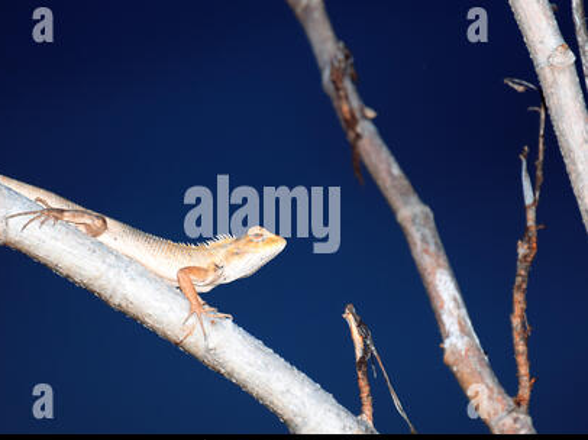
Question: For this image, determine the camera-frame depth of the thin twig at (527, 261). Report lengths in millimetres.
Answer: 261 millimetres

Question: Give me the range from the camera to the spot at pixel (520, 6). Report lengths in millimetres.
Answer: 277 millimetres

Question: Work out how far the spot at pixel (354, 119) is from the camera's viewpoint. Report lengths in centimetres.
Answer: 23 centimetres

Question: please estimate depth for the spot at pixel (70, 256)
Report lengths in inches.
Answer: 12 inches

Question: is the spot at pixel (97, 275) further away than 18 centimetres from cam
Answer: yes

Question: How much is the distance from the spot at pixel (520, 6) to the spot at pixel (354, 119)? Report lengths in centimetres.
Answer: 8 centimetres

